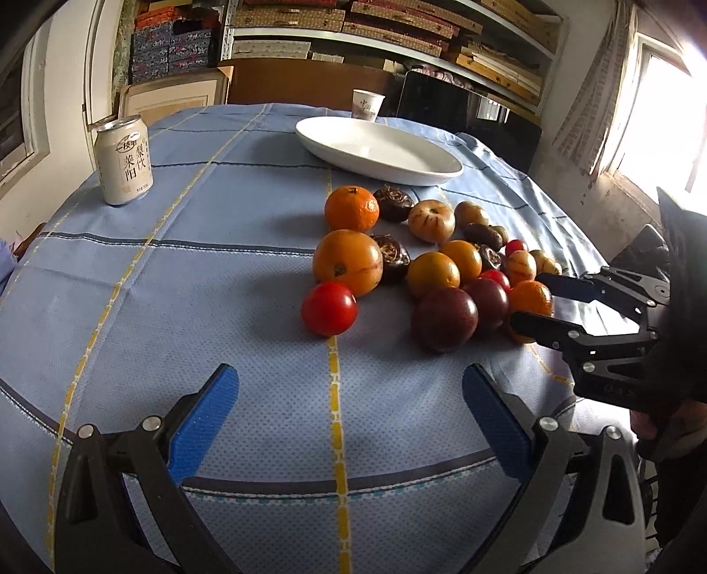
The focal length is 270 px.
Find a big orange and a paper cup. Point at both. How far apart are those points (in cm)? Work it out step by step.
Big orange: at (349, 258), depth ≈ 15.9 cm
Paper cup: at (366, 102), depth ≈ 48.9 cm
Difference in the image plane ≈ 39.3 cm
Depth difference = 48.9 − 15.9 = 33.0 cm
Distance = √(difference in the image plane² + depth difference²) = √(39.3² + 33.0²) = 51.3 cm
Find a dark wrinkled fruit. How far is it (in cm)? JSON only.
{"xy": [396, 258], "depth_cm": 19.2}
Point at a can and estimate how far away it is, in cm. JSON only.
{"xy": [128, 178], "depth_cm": 19.1}
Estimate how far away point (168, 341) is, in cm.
12.9
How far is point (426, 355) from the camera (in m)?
0.157
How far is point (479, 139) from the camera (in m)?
1.248
